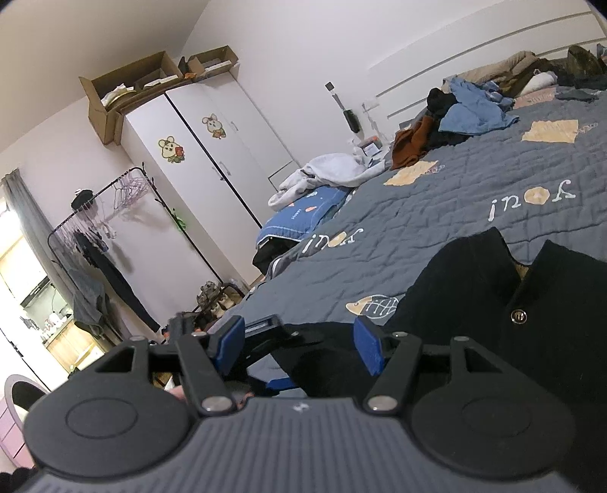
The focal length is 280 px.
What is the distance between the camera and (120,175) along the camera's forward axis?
204.8 cm

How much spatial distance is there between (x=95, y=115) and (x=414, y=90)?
8.176 feet

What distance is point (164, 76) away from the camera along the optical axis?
6.357ft

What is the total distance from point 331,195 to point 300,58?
1.44 m

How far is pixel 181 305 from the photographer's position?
2.27m

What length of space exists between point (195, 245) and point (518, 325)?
2.37 meters

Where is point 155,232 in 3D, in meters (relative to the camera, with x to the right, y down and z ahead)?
(-1.246, -0.195, 2.201)

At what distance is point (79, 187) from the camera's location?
183.1 cm

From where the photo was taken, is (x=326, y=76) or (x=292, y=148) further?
(x=292, y=148)

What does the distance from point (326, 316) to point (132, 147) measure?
7.422 ft

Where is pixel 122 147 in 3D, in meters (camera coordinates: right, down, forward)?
(-1.633, -0.981, 2.076)

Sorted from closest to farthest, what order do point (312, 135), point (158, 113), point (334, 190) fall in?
point (334, 190) → point (158, 113) → point (312, 135)

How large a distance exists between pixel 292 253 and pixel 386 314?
48.5 cm

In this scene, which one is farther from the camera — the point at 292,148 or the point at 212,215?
the point at 292,148

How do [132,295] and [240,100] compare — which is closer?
[132,295]

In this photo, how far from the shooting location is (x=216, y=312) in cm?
223.2

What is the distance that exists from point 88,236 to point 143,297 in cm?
69.5

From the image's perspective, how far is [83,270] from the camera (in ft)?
5.57

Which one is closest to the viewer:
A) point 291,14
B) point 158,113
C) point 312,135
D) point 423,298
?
point 423,298

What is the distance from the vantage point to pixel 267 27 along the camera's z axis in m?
1.77

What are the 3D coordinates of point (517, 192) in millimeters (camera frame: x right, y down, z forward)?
(437, -127, 439)

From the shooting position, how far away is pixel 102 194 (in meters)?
1.89

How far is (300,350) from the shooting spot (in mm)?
330
